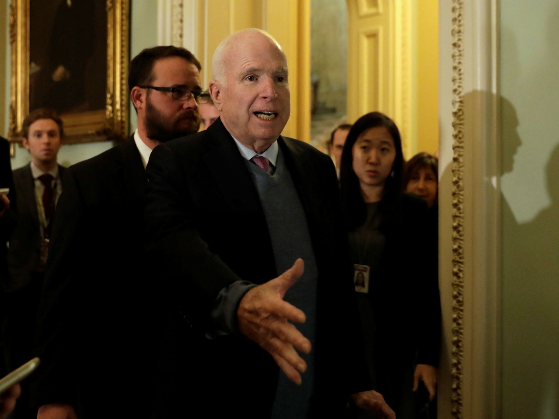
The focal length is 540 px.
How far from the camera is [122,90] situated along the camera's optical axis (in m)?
3.95

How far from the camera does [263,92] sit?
1541mm

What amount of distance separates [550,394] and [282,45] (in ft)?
8.91

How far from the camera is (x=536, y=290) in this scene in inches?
84.5

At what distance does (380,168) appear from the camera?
2.82m

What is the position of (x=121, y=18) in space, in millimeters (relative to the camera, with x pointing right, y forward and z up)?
(-1141, 3863, 1377)

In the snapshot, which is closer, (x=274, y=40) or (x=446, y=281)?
(x=274, y=40)

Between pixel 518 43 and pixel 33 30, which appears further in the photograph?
pixel 33 30

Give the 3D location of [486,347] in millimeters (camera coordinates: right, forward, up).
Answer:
(856, 2221, -572)

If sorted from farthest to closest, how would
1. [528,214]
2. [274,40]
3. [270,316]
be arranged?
[528,214]
[274,40]
[270,316]

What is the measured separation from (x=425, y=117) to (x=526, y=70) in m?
4.66

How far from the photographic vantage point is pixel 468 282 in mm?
2277

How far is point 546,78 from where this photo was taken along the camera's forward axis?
6.95 feet

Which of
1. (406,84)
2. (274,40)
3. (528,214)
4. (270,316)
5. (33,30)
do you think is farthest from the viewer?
(406,84)

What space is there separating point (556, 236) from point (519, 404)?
0.70m

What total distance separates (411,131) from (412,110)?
0.82ft

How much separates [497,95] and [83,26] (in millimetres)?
3280

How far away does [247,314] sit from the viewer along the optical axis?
3.79 feet

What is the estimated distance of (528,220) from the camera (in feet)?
7.09

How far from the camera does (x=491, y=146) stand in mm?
2223

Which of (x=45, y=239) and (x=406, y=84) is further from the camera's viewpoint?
(x=406, y=84)

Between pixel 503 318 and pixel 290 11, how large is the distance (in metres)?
2.56

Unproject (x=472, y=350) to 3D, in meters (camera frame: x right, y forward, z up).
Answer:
(0.81, 2.26, -0.60)
